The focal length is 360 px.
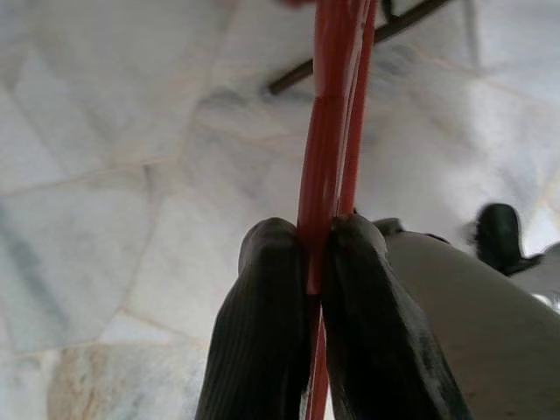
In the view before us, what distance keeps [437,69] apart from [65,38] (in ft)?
2.398

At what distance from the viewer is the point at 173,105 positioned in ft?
2.072

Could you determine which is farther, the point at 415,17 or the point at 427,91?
the point at 427,91

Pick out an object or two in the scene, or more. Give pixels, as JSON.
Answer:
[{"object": "red hanger", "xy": [332, 132]}]

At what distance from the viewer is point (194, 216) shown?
649mm

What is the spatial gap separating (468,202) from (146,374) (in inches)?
26.55

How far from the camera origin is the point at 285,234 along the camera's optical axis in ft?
0.271

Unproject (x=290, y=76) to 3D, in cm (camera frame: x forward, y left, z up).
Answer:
(56.1, -1.0, 20.9)

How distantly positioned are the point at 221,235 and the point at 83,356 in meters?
0.364

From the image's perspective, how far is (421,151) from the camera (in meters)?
0.616

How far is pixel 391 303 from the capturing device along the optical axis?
0.209 ft

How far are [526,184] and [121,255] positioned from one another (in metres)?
0.737

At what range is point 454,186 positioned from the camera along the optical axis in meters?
0.618

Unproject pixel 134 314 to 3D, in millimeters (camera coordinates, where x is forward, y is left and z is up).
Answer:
(670, 285, -200)

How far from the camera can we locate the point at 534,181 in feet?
2.016

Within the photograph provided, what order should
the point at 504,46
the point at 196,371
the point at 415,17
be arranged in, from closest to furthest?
the point at 415,17
the point at 504,46
the point at 196,371

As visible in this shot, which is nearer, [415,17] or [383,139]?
[415,17]

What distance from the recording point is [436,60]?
603 mm
